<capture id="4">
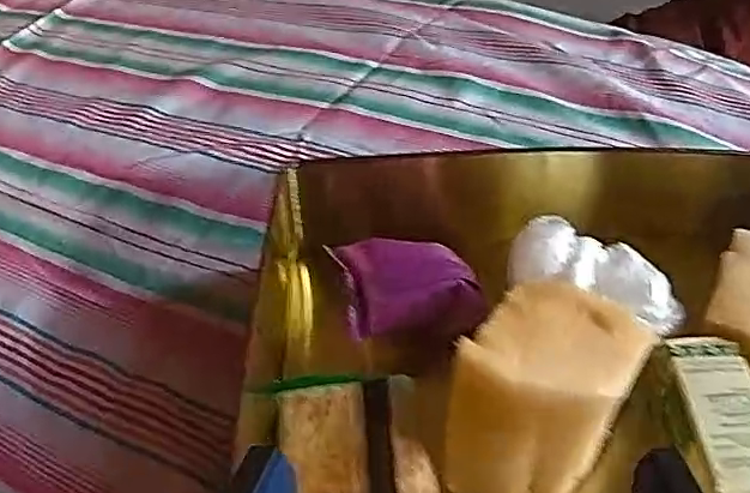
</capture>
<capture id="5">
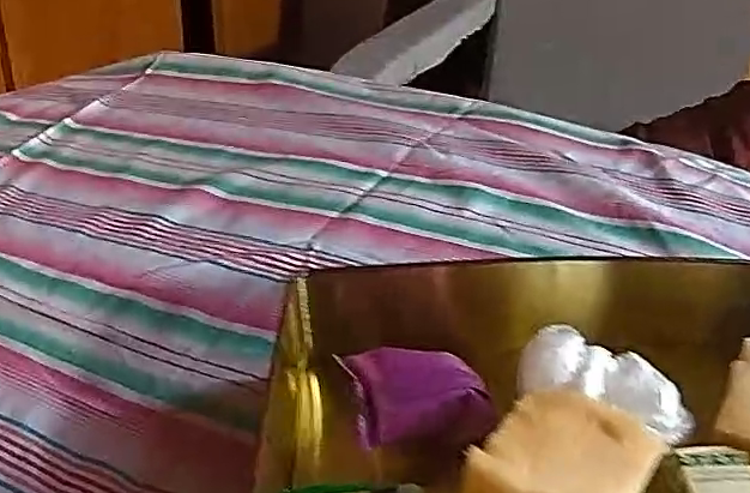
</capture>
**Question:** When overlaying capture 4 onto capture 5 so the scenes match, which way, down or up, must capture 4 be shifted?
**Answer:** down

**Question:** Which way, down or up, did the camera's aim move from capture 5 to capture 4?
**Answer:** down

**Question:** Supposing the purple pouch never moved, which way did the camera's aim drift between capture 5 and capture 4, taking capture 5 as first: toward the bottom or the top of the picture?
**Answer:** the bottom

